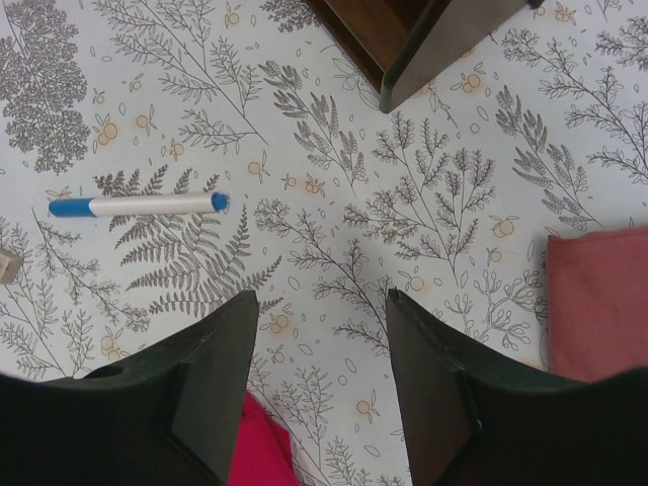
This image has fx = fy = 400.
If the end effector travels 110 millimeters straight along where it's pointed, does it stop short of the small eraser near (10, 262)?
No
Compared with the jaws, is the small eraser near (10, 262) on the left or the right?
left
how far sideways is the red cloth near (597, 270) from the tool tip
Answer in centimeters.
16.0 to the right
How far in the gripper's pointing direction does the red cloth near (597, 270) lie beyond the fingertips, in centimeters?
5.6
